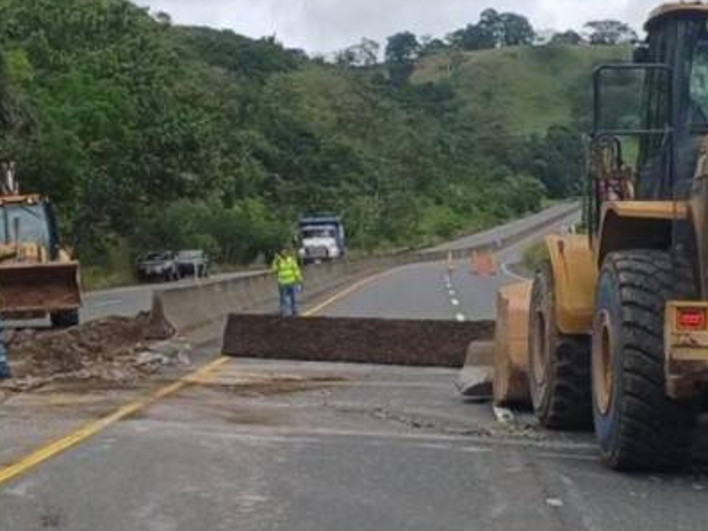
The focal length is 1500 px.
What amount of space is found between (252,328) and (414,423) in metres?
7.91

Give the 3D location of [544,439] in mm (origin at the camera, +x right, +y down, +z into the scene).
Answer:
(1628, 1485, 12699)

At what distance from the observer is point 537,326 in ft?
45.4

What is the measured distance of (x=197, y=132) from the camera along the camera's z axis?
213 feet

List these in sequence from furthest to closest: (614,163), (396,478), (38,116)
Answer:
(38,116) → (614,163) → (396,478)

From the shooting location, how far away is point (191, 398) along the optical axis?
16.2 m

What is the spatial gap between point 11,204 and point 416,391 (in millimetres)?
15571

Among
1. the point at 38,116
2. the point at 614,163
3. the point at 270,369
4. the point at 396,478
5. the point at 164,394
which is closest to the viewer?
the point at 396,478

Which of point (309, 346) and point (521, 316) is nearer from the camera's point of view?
point (521, 316)

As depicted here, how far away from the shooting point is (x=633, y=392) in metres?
10.3

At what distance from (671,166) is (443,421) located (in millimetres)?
3705

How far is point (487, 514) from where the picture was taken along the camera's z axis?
364 inches

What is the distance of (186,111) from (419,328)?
4744 cm

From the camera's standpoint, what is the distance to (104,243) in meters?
67.2

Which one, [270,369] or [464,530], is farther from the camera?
[270,369]

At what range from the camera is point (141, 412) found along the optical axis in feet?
48.4

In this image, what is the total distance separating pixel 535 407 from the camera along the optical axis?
44.7 ft

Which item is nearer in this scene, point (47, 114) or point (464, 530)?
point (464, 530)

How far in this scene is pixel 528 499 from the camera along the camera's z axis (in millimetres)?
9739

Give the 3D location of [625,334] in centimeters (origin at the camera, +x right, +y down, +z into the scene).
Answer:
(190, 48, 1042)

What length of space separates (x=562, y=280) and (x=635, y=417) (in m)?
2.45

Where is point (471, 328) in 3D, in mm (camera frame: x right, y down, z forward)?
(1597, 860, 20249)

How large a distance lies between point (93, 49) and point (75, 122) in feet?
48.7
